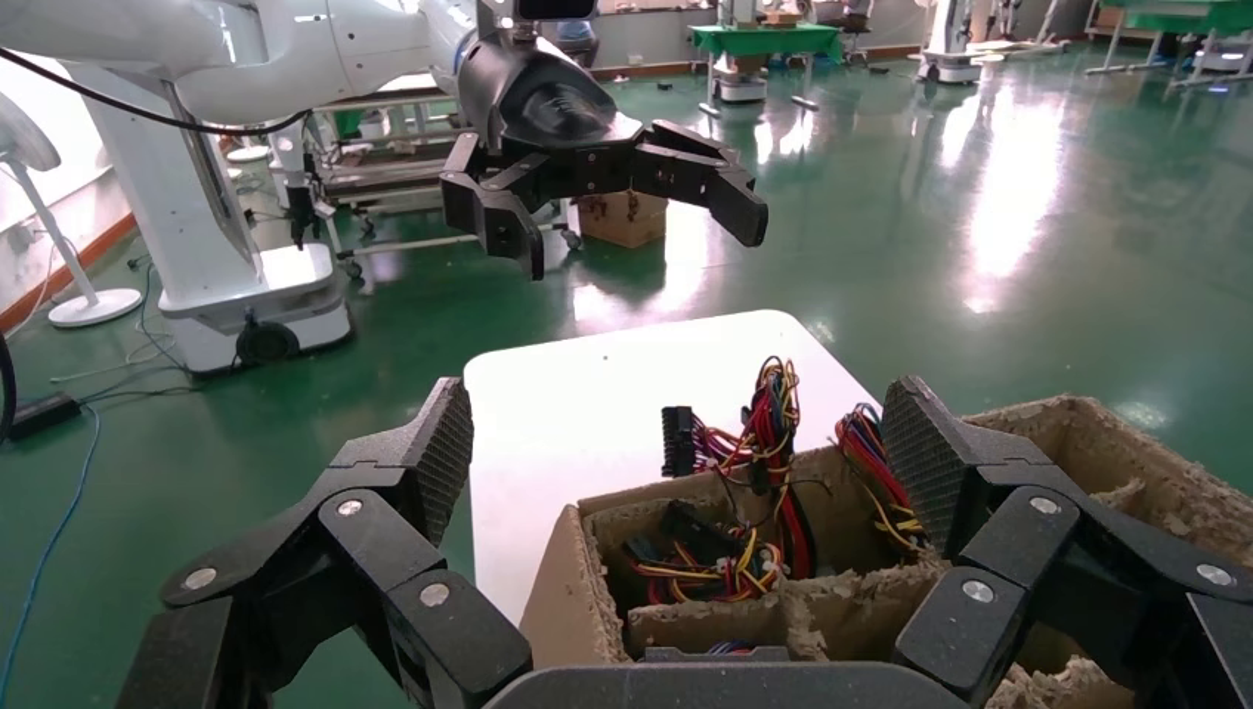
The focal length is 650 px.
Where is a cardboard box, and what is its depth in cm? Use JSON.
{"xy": [624, 214], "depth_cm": 310.1}
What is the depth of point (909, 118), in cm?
498.1
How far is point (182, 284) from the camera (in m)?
2.20
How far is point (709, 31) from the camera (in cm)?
541.0
